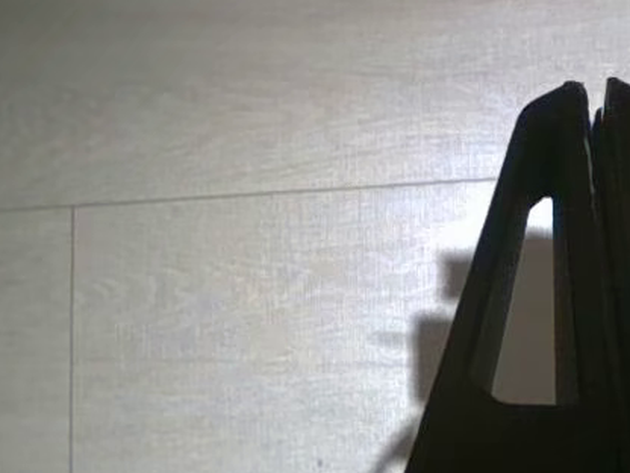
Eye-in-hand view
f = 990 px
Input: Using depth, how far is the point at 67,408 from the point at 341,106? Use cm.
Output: 27.1
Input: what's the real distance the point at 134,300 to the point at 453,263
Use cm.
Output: 21.6
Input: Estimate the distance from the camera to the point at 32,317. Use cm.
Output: 72.1
